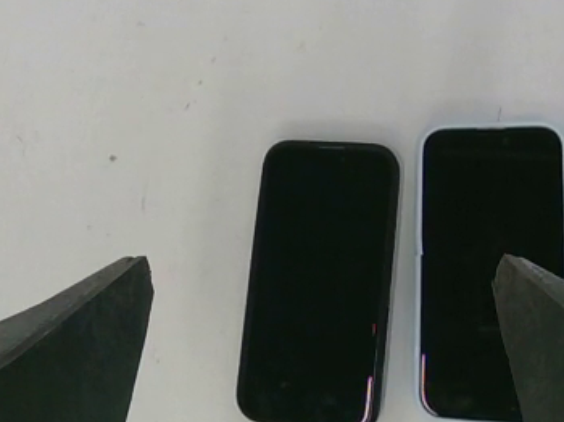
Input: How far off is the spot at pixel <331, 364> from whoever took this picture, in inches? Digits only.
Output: 12.8
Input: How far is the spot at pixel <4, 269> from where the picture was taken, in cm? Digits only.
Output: 40.4
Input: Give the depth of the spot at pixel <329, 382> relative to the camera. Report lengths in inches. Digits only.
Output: 12.8
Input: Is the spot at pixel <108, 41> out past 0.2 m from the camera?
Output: Yep.
